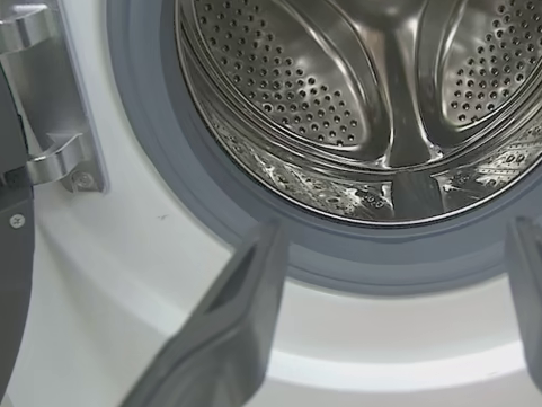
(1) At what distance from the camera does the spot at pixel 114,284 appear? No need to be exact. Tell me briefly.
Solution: Approximately 17 in.
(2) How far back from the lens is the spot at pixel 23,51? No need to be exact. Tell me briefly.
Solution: Roughly 14 in.
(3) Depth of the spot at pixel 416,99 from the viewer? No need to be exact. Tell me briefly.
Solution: 29 in.
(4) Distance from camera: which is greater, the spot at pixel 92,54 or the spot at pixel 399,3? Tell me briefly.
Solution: The spot at pixel 399,3.
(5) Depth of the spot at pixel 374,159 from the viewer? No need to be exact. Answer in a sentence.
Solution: I'd estimate 31 in.
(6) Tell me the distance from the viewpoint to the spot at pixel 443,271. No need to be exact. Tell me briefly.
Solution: Estimated at 16 in.
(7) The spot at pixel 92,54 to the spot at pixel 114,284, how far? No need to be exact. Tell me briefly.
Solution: roughly 6 in
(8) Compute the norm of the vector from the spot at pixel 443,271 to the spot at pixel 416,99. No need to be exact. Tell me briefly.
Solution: ~16 in
